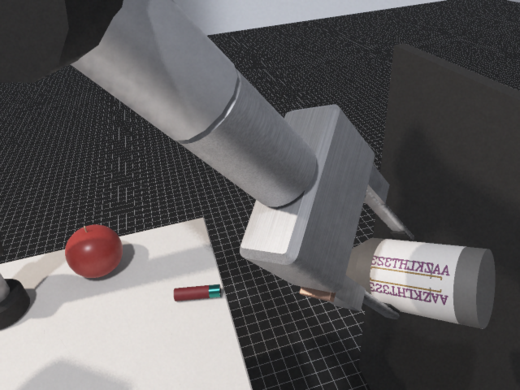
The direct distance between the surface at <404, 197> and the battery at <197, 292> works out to forty-one centimetres.
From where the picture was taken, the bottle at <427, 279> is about thirty centimetres away.
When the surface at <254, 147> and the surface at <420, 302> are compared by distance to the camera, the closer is the surface at <254, 147>.
